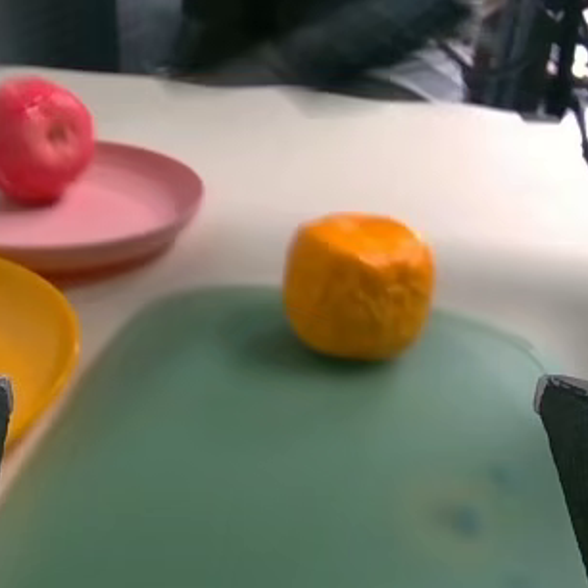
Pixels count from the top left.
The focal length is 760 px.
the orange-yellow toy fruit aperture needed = 64 millimeters
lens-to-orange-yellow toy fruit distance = 317 millimeters
